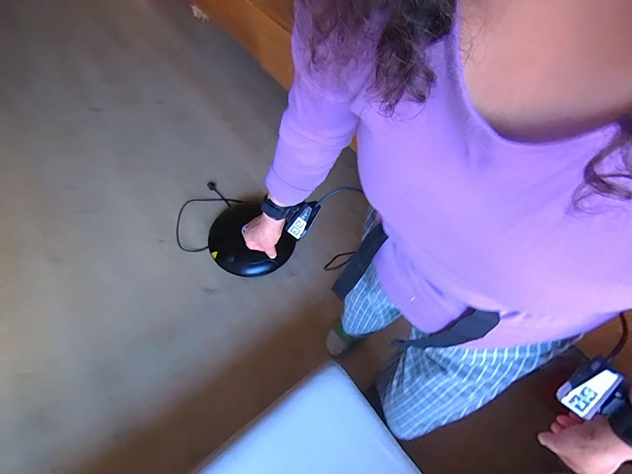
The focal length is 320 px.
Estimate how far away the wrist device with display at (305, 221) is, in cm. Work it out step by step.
Endpoints: (317, 201), (291, 236)
True span ≈ 7.5 cm
Apparent span = √((317 - 291)² + (236 - 201)²) = 44 px
Distance from the camera = focal length · true span / apparent span = 320 · 7.5 / 44 = 54.5 cm
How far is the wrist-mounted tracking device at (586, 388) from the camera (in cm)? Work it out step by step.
Endpoints: (573, 413), (615, 370)
True span ≈ 6.9 cm
Apparent span = √((615 - 573)² + (413 - 370)²) = 60 px
Distance from the camera = focal length · true span / apparent span = 320 · 6.9 / 60 = 36.8 cm
